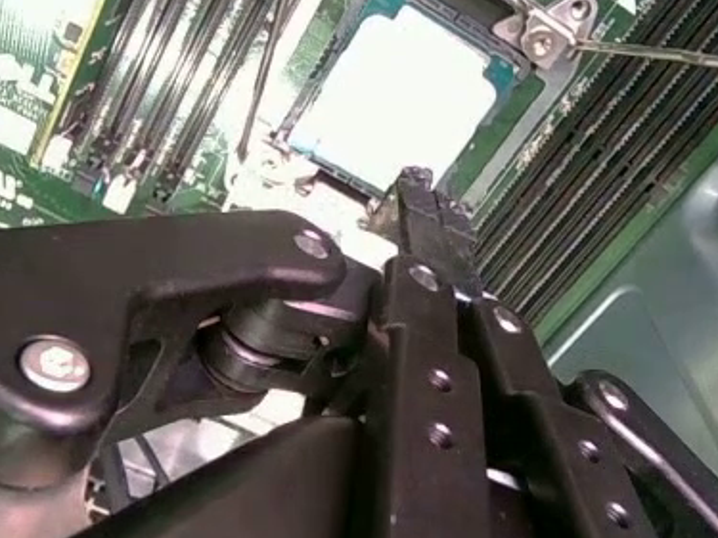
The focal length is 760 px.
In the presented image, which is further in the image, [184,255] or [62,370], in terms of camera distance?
[184,255]

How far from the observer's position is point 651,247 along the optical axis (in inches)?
9.40

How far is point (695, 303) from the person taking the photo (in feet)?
0.692

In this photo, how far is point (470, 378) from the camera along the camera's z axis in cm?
9.7

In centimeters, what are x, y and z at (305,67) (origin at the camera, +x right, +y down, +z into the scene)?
(-1.5, -5.6, 21.4)

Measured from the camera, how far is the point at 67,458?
6.9 centimetres

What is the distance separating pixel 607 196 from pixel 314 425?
0.172 m

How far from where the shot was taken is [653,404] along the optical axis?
20.6 cm

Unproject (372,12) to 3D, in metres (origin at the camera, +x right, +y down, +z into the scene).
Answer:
(0.004, -0.068, 0.202)

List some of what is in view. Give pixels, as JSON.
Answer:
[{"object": "thin wire lever", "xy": [686, 56]}]

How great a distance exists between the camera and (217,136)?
0.226 m

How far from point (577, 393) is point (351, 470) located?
50mm

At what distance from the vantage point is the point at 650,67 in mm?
213

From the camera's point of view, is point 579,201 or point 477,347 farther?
point 579,201

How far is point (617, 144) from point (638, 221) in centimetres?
2.8

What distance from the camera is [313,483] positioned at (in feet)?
0.254

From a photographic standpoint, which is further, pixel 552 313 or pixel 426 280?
pixel 552 313
